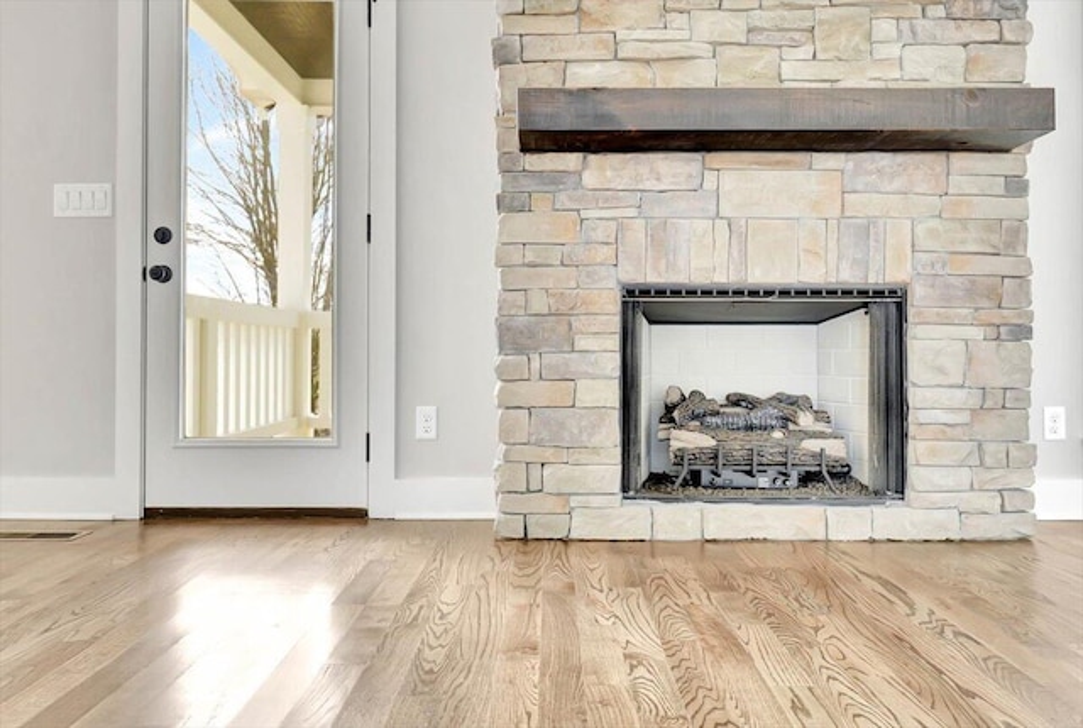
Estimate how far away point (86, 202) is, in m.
3.062
